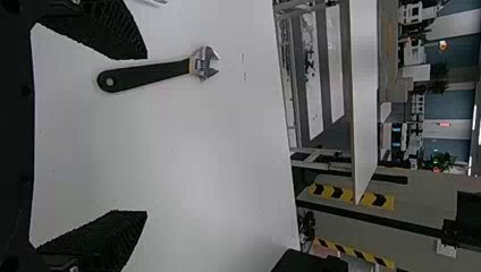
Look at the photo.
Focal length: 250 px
The real-world width of the black handle at pixel (x=120, y=79) is close to 2.2 cm.
By my estimate, the black handle at pixel (x=120, y=79) is 28.1 cm from the camera.
